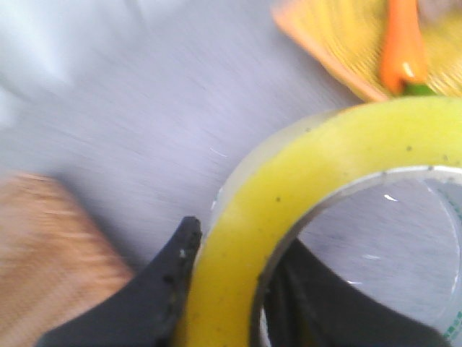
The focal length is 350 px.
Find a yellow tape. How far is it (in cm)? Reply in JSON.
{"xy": [409, 131], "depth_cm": 7.7}
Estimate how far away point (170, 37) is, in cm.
42.6
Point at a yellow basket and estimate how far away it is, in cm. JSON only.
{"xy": [341, 32], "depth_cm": 38.3}
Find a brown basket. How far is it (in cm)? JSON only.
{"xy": [60, 267], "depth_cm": 31.6}
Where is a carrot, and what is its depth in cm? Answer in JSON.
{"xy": [403, 66], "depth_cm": 34.4}
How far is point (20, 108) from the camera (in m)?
0.399
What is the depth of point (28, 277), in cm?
31.4
